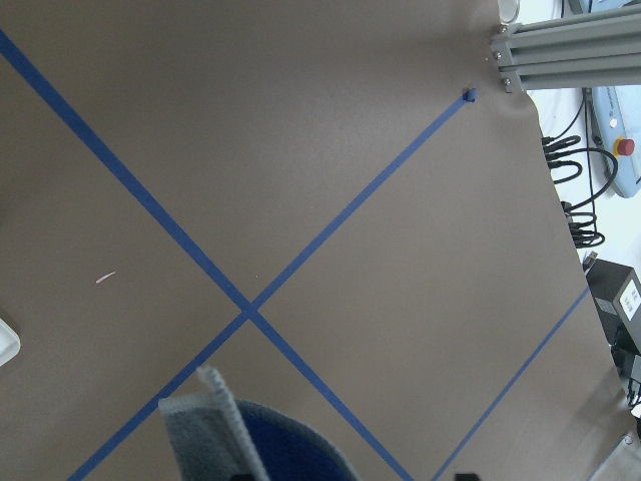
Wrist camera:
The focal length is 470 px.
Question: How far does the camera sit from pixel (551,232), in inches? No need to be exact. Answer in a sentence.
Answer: Pixel (551,232) is at a depth of 25 inches.

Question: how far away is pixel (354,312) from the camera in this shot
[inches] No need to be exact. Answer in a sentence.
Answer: In this image, the depth of pixel (354,312) is roughly 19 inches.

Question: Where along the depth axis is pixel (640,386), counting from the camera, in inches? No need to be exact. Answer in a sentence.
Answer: Pixel (640,386) is at a depth of 40 inches.

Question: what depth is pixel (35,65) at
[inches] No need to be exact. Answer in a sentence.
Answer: The distance from the camera to pixel (35,65) is 12 inches.

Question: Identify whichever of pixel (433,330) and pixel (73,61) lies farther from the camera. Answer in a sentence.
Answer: Ranking pixel (433,330) and pixel (73,61) by depth, the farther comes out as pixel (433,330).

